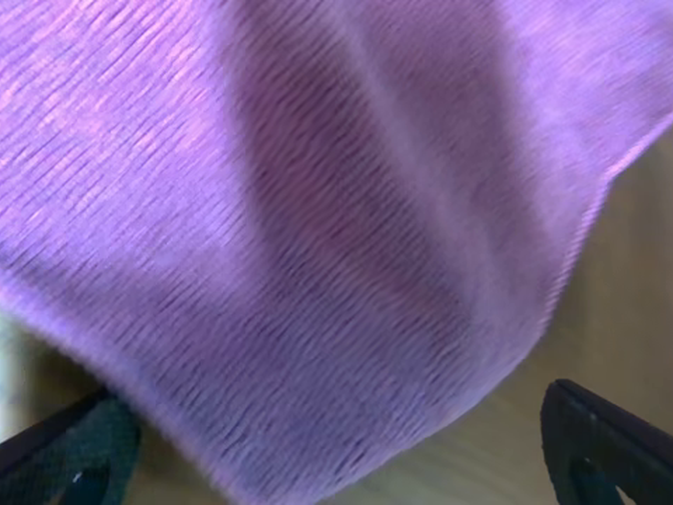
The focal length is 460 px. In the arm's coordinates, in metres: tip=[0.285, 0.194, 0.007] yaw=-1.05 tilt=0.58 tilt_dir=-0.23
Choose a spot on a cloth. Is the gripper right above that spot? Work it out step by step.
Cloth: at (265, 190)
Going straight down, the gripper lands at: (314, 403)
Offset right in the image ≈ -0.010 m
Offset up in the image ≈ 0.049 m
Image right, in the arm's axes = (cos(yaw), sin(yaw)) = (cos(-1.05), sin(-1.05)) = (0.498, -0.867)
Image up, in the arm's axes = (-sin(yaw), cos(yaw)) = (0.867, 0.498)
Move = offset right × image right + offset up × image up = -0.010 × (0.498, -0.867) + 0.049 × (0.867, 0.498) = (0.038, 0.033) m
Target = tip + move = (0.285, 0.194) + (0.038, 0.033) = (0.323, 0.227) m
Distance to move = √(0.038² + 0.033²) = 0.050 m
Lined up (within 0.02 m)? 0.050 ≥ 0.02, so no
